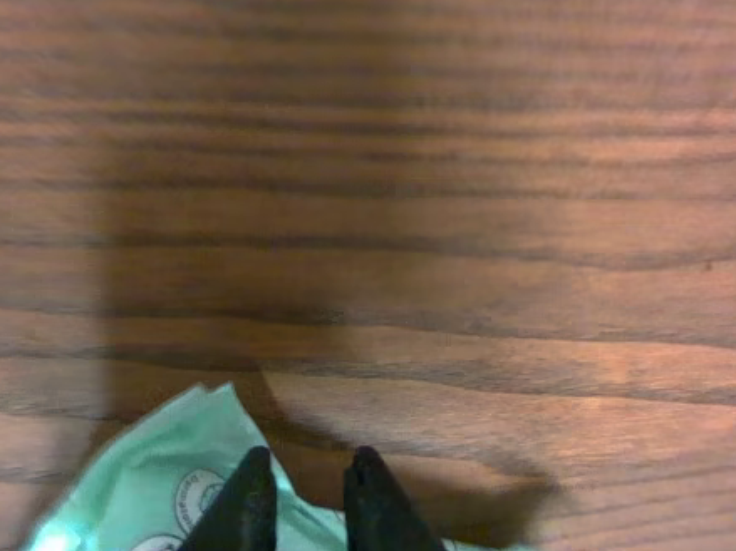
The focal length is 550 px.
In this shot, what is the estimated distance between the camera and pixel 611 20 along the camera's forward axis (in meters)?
0.137

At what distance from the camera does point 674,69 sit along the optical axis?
14.2 centimetres

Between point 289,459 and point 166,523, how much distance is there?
2.9cm

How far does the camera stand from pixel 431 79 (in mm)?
126

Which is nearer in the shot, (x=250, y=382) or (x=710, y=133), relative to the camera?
(x=250, y=382)

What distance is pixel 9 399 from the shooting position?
0.106 m

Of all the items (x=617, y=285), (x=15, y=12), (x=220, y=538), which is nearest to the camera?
(x=220, y=538)

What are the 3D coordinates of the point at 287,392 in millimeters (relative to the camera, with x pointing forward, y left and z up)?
(121, 18, -26)

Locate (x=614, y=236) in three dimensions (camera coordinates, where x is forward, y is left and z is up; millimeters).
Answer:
(140, -59, 9)

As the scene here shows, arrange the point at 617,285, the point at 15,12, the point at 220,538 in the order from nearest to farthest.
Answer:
1. the point at 220,538
2. the point at 15,12
3. the point at 617,285

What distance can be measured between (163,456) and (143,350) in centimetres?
2.3

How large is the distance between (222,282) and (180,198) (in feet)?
0.066

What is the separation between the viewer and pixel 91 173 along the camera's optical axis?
0.109 metres

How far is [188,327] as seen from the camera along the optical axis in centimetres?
11.5

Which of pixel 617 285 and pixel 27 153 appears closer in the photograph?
pixel 27 153

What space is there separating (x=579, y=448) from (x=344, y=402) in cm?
6.1

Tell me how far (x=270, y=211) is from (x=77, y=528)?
8.0cm

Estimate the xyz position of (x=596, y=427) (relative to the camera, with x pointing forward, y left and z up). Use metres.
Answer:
(0.141, -0.056, -0.038)

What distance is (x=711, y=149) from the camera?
0.146 m

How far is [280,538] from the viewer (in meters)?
0.117

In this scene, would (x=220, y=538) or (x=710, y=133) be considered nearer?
(x=220, y=538)

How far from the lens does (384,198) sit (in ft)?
0.409
